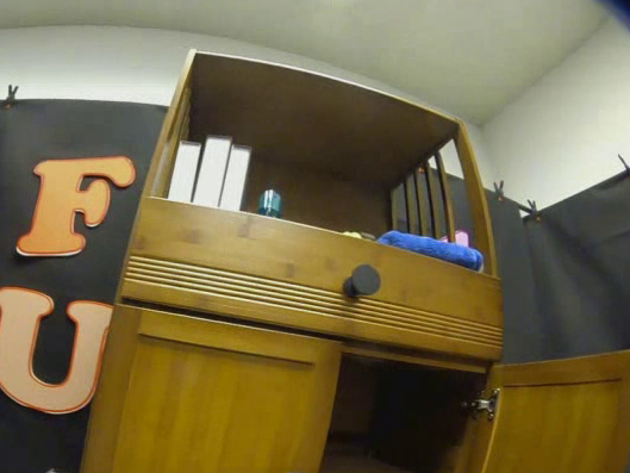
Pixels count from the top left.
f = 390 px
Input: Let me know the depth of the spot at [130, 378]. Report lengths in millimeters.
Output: about 337mm
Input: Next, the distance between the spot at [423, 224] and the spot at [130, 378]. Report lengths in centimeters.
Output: about 68.8cm
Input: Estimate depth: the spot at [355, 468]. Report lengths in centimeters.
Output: about 54.3cm
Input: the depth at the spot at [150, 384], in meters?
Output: about 0.343m
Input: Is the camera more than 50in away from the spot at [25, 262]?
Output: no
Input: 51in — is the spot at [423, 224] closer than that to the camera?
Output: yes
